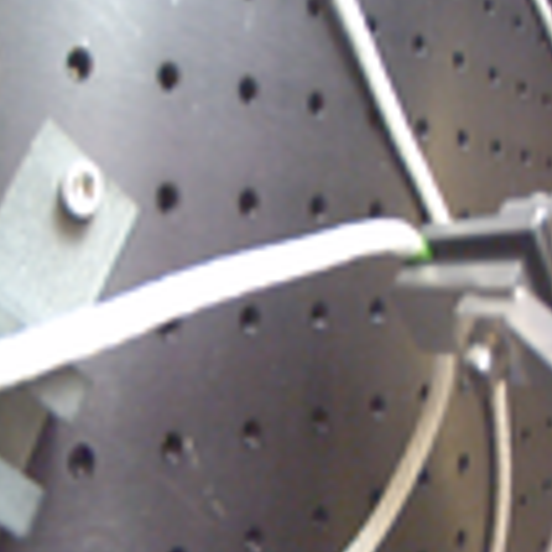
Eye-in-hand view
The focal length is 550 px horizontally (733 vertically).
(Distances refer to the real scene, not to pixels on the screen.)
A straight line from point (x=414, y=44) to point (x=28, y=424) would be 6.5 in long.
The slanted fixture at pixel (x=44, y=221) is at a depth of 4.6 in.
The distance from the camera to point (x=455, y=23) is 8.1 in.
